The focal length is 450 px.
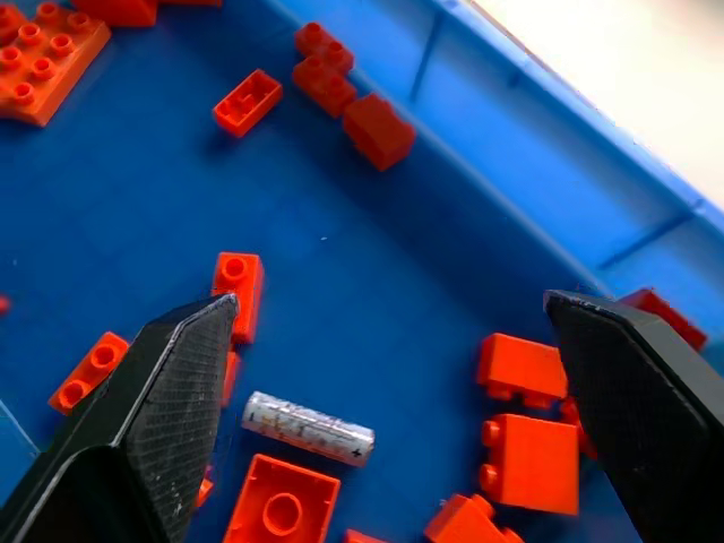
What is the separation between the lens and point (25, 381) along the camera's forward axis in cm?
15.3

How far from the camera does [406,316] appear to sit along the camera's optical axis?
0.181 meters

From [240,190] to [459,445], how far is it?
0.436 feet

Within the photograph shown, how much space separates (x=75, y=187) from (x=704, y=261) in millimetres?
240

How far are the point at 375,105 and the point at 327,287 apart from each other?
0.277 feet

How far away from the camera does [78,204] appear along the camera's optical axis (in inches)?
7.05

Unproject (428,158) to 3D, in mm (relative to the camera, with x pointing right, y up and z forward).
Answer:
(33, 51, 203)

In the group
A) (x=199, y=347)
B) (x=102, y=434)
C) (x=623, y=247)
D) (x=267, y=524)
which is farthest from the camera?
(x=623, y=247)

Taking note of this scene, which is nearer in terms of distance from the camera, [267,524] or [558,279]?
[267,524]

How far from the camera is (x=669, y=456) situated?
0.062 meters

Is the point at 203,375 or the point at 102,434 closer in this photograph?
the point at 102,434

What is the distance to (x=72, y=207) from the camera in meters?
0.178

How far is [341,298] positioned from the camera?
179 mm

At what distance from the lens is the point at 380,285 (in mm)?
184

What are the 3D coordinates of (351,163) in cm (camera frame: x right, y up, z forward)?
(-0.2, 4.8, 19.9)

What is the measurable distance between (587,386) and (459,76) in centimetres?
13.6

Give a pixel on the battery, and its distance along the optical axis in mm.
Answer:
(308, 428), 147 mm

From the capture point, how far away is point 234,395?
0.160 metres
